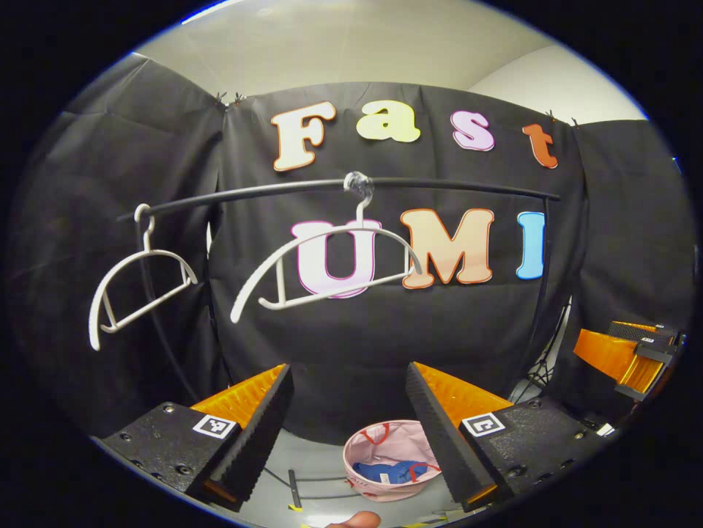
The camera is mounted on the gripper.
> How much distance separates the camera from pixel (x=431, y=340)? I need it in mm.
762 mm
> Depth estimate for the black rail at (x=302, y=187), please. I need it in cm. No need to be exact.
31 cm
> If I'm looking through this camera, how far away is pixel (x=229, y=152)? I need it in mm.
763 mm
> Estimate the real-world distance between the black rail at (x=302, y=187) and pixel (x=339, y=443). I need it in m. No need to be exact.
1.30 m
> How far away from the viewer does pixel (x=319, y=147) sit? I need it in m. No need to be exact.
0.76 m
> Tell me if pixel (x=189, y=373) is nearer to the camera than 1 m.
yep
